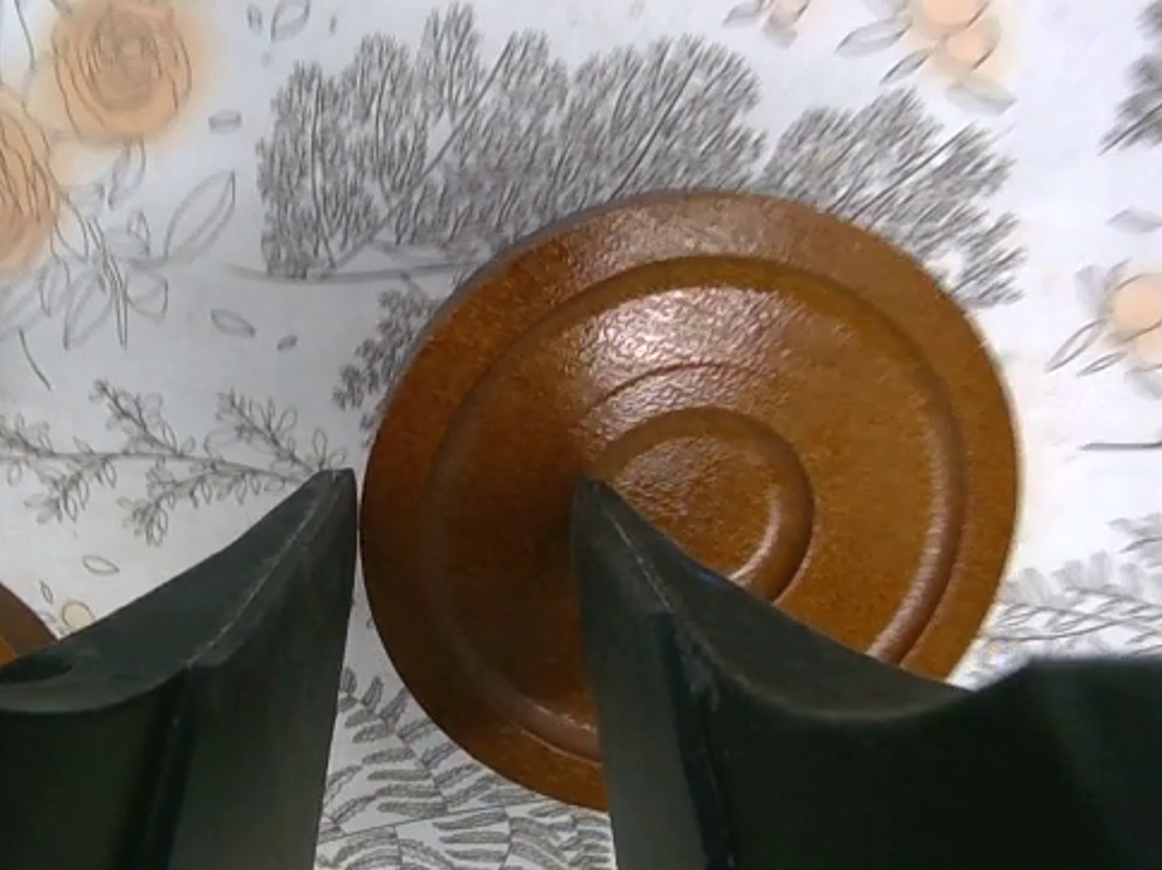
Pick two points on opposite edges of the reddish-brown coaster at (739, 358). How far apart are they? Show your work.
Physical size ≈ 10.9 cm
Edge pixels: (370, 596), (988, 359)
Size in pixels = √((988 - 370)² + (596 - 359)²) = 662 px
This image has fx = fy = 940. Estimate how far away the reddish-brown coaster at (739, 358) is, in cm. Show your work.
Distance = focal length × physical size / size in pixels = 940 × 10.9 / 662 = 15.5 cm
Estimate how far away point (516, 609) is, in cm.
16.1
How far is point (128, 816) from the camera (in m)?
0.06
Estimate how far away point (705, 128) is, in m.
0.16
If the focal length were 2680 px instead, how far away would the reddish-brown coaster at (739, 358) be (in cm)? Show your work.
Distance = focal length × physical size / size in pixels = 2680 × 10.9 / 662 = 44.1 cm
